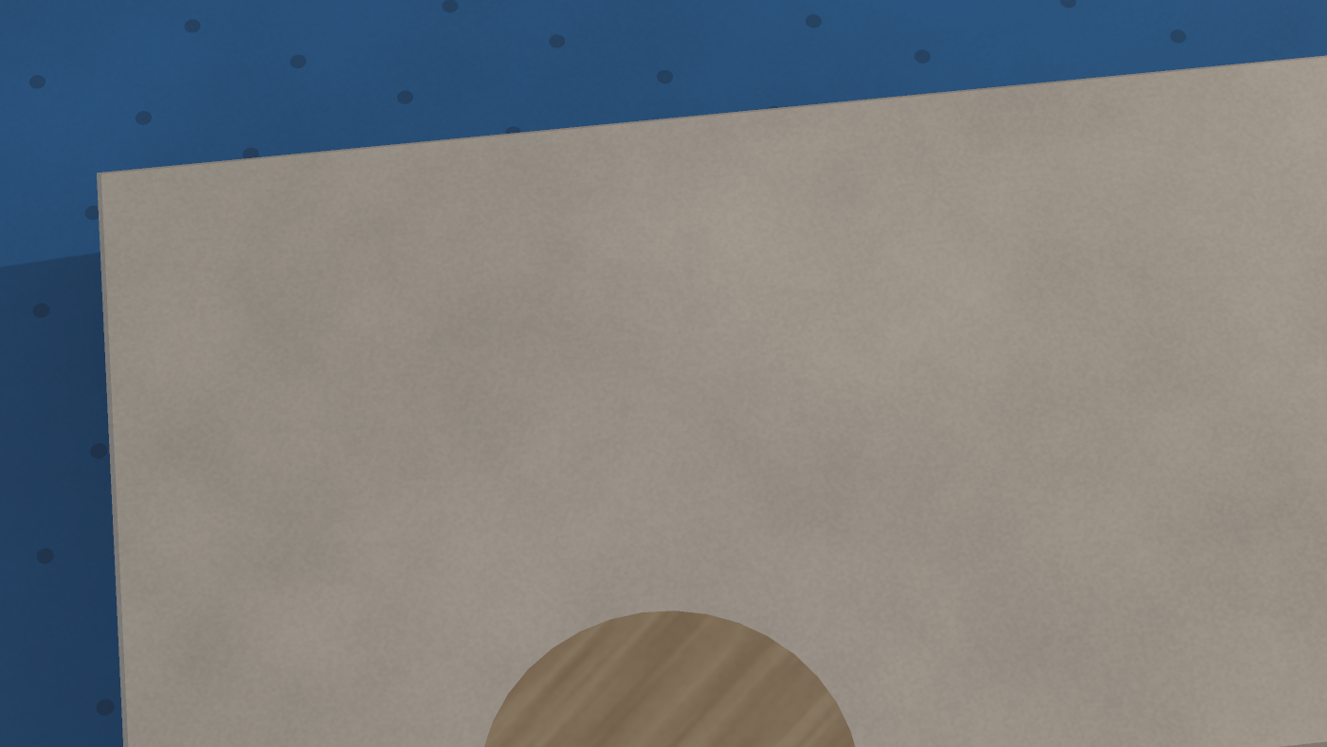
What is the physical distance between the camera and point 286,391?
1.678 feet

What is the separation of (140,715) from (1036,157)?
0.163 metres

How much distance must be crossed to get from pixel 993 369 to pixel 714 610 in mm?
58

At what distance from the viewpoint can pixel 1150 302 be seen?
51.9cm

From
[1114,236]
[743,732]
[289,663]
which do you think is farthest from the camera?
[1114,236]

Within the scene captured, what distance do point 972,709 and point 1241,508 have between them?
5.2 centimetres

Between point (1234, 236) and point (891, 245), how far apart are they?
5.3 centimetres

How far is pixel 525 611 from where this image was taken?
49.5cm

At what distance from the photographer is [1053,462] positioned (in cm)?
50.7

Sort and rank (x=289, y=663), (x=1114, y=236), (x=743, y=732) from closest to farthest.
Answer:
(x=743, y=732) < (x=289, y=663) < (x=1114, y=236)

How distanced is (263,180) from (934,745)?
5.41 inches

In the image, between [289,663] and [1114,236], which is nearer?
[289,663]

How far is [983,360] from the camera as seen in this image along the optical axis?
51.5 centimetres

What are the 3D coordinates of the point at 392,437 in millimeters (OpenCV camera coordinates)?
(-40, 10, 508)

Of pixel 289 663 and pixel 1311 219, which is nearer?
pixel 289 663

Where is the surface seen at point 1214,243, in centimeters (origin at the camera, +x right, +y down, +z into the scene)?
(8.5, -2.0, 52.4)

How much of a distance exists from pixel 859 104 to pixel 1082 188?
3.8cm

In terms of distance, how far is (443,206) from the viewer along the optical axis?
1.727ft

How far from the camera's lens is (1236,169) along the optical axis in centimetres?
53.0

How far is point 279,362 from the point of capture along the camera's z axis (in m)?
0.514

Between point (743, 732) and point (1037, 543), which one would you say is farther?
point (1037, 543)

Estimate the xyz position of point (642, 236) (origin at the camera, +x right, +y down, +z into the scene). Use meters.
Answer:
(-0.003, -0.021, 0.524)

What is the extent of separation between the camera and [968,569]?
1.637 ft
